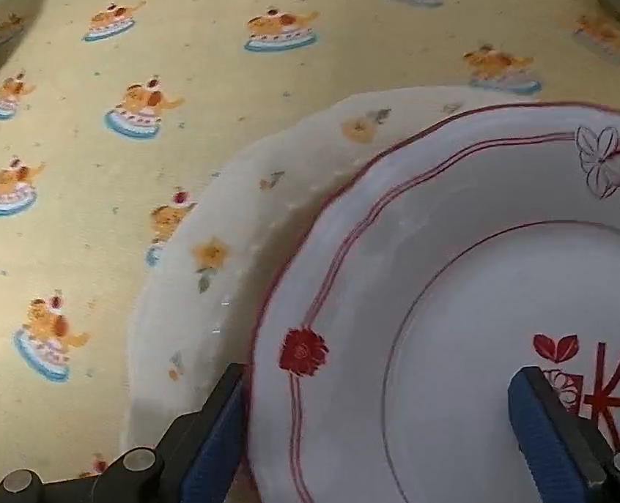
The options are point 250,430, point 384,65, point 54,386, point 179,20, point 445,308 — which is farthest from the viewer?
point 179,20

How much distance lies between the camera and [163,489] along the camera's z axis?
0.072 meters

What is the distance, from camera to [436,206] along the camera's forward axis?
0.119m

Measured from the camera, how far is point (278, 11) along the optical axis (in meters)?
0.222

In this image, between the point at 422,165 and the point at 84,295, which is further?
the point at 84,295

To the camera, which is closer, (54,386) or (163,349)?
(163,349)

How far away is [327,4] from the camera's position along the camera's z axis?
221mm

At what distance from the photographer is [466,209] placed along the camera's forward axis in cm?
12.0

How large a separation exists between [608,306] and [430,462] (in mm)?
71

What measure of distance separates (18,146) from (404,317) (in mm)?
229

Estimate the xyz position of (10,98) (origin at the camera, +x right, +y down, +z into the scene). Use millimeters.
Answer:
(-195, -94, 229)

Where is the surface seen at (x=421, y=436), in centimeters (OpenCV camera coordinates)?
(2.9, 5.0, 11.2)

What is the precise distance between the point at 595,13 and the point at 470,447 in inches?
10.20

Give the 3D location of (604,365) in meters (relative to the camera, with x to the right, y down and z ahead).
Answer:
(0.086, 0.035, 0.109)

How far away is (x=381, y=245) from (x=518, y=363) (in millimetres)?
52

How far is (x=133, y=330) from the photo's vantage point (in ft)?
0.419

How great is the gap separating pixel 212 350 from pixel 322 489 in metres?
0.048

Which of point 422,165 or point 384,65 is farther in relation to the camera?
point 384,65

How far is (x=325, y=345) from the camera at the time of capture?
110 millimetres

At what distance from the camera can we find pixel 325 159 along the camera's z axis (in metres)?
0.138

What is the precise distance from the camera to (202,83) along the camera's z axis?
0.209m

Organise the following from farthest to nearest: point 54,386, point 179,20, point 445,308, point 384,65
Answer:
point 179,20 → point 384,65 → point 54,386 → point 445,308

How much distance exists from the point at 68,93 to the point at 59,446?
183 mm
